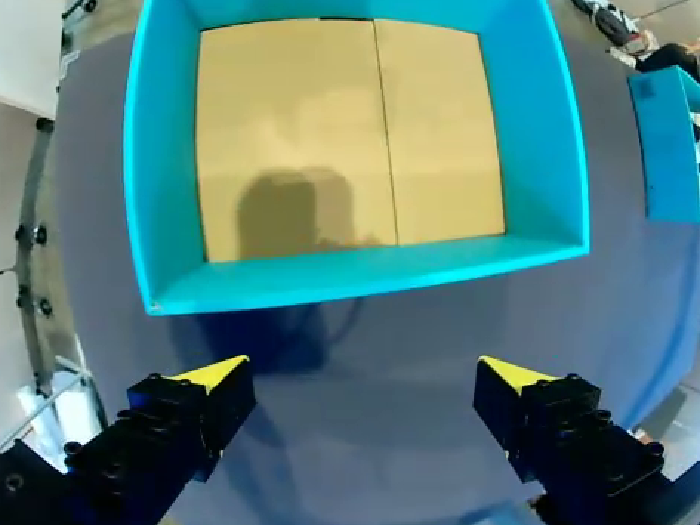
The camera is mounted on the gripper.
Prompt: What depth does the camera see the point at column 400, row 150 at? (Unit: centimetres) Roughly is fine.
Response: 33cm

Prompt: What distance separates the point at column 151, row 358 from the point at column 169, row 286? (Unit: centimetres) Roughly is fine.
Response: 19cm

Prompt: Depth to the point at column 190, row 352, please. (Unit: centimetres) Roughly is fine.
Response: 33cm

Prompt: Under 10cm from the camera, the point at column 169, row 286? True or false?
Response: False

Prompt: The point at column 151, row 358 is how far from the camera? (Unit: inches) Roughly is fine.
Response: 13in

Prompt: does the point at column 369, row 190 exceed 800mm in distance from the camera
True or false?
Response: False

